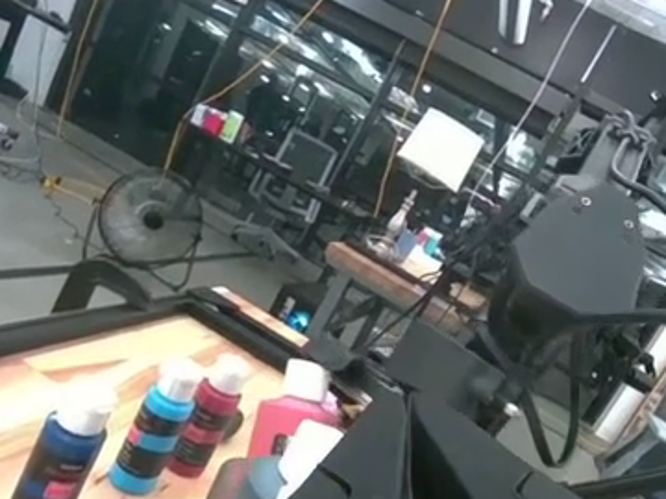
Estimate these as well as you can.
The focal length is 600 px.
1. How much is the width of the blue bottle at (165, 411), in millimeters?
roughly 32 mm
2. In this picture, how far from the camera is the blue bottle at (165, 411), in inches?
I'd estimate 16.2 in.
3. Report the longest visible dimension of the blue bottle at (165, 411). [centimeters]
About 10.3 cm.
